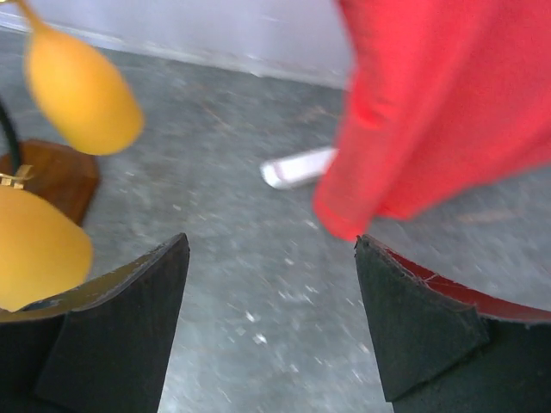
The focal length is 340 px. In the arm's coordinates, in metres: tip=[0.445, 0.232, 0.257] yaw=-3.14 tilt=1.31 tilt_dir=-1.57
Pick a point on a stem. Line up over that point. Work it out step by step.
Stem: pixel (9, 128)
Where the gripper would land: (271, 312)
Gap right in the picture ~ -0.279 m
Gap up in the picture ~ 0.175 m
Picture right, in the arm's axes = (cos(yaw), sin(yaw)) = (cos(-3.14), sin(-3.14)) = (-1.000, -0.002)
Picture up, in the arm's axes = (-sin(yaw), cos(yaw)) = (0.002, -1.000)
Move = gap right * picture right + gap up * picture up = -0.279 * (-1.000, -0.002) + 0.175 * (0.002, -1.000) = (0.279, -0.174) m
New position = tip + move = (0.445, 0.232) + (0.279, -0.174) = (0.724, 0.058) m
Distance to move = sqrt(0.279**2 + (-0.174)**2) = 0.329 m
Lined up to begin with (within 0.02 m)? 0.329 >= 0.02, so no
